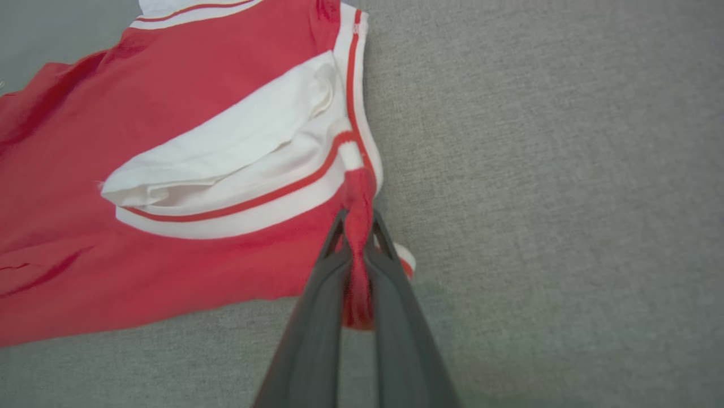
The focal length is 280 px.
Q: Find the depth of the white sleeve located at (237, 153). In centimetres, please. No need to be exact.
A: 14 cm.
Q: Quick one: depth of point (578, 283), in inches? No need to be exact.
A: 4 in.
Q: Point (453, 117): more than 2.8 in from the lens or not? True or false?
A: True.
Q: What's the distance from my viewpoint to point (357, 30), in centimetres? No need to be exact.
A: 15 cm.
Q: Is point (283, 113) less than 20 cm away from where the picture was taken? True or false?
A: True.
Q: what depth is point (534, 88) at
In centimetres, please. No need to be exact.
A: 14 cm.
